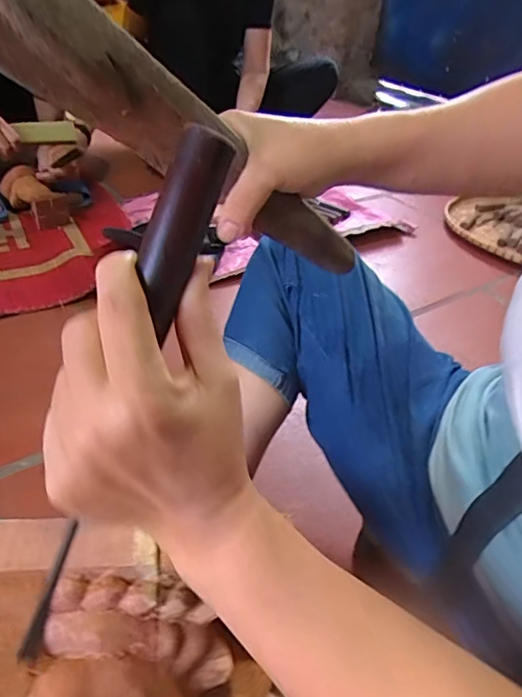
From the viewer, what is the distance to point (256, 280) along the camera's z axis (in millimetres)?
574

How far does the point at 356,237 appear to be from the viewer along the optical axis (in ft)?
4.055

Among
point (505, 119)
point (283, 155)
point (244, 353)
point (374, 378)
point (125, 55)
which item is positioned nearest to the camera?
point (125, 55)

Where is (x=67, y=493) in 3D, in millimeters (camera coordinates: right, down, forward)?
(-78, 58, 207)

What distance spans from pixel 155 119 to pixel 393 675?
292mm

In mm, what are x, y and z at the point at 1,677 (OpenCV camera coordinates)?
(-147, 186, 288)

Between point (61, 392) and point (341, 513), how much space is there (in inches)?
18.31

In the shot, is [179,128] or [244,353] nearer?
[179,128]

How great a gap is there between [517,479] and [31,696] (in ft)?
1.003

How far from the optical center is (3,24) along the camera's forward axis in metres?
0.218

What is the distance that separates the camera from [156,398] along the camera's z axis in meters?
0.197

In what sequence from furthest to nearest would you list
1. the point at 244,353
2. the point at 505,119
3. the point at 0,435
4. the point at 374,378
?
the point at 0,435 > the point at 244,353 > the point at 374,378 > the point at 505,119

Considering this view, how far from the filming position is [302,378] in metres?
0.568

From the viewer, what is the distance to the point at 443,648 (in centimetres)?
23.3

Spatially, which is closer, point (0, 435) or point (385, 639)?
point (385, 639)

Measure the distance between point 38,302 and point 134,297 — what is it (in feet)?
2.629

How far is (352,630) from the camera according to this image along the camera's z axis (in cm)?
22.5

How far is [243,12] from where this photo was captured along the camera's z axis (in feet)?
4.258

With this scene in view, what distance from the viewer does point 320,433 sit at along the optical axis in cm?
56.0

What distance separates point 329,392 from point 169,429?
1.156ft

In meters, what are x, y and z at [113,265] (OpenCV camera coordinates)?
(-0.062, -0.035, 0.219)

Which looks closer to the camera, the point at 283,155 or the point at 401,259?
the point at 283,155

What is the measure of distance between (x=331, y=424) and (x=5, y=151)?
84.5 centimetres
